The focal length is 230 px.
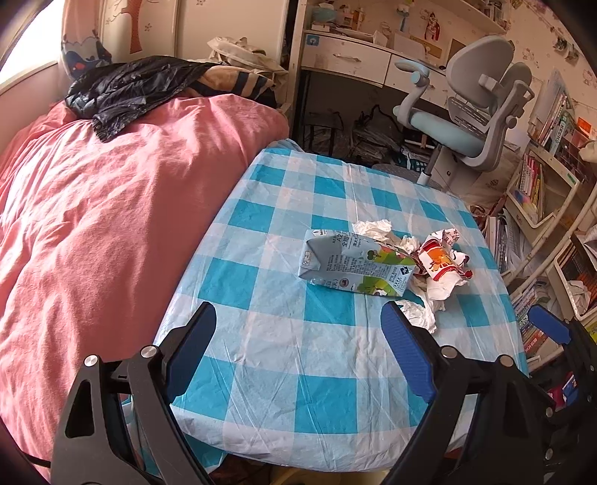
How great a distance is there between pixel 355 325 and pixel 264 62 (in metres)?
0.943

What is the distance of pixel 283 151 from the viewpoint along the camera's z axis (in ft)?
1.481

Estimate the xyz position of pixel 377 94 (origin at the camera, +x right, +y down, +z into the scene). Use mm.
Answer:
(549, -1010, 1258)

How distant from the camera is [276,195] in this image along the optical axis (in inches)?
13.71

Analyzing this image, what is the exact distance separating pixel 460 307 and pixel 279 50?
1117 millimetres

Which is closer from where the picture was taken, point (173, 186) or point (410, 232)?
point (173, 186)

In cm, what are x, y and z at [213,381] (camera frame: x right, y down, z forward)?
(-7.0, 11.7, 15.9)

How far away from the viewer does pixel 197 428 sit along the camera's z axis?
0.126 m

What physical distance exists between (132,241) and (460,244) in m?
0.492

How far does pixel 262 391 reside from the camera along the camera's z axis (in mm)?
161

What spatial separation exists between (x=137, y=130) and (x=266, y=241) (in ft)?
1.310

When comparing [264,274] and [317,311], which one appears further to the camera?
[264,274]

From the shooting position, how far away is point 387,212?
14.41 inches

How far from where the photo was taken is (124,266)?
0.186 meters

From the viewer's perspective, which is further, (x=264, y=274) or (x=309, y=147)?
(x=309, y=147)

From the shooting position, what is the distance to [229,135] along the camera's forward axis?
42.8 cm

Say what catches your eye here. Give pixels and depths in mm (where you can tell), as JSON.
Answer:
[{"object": "black jacket", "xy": [127, 90], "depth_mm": 429}, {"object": "pink cover", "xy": [93, 224]}, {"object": "desk", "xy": [347, 56], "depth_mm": 777}, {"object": "blue-checked tablecloth", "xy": [291, 366], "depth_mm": 182}, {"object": "flattened milk carton", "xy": [355, 267], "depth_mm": 235}]

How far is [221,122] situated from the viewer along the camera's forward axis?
442 mm
